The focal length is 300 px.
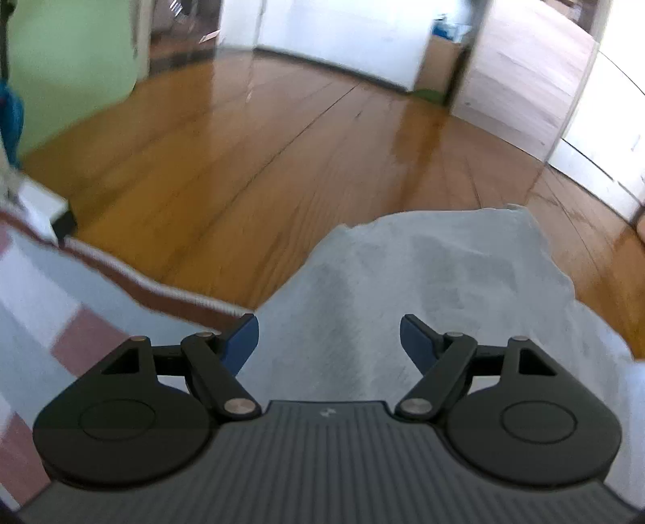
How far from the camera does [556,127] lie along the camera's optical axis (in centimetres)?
82.4

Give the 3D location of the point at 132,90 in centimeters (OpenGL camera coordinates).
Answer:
(-47.0, 38.3, -52.6)

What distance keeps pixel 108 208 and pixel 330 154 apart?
0.315 metres

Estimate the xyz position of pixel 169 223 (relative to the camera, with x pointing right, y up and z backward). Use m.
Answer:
(-0.152, 0.026, -0.258)

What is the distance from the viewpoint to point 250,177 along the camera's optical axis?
343 millimetres

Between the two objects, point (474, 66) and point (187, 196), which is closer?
point (187, 196)

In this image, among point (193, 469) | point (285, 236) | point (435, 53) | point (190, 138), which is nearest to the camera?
point (193, 469)

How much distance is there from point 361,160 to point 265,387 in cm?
36.5

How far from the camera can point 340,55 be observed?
1018mm

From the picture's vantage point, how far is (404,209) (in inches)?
14.55

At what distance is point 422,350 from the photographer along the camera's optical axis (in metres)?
0.102

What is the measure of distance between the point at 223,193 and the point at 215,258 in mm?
100

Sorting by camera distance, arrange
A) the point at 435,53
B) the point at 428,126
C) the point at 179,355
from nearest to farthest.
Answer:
the point at 179,355 → the point at 428,126 → the point at 435,53

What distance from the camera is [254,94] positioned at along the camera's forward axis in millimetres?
597

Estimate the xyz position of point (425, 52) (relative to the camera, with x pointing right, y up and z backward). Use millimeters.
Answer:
(370, 750, -903)

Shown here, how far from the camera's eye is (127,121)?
40.3 centimetres

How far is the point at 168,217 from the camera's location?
0.862ft

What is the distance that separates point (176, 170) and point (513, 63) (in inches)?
43.63

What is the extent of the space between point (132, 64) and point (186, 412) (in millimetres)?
759

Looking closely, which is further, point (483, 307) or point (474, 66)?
point (474, 66)

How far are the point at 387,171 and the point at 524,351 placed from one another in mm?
394

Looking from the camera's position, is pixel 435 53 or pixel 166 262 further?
pixel 435 53

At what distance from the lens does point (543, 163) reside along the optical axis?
0.926 metres
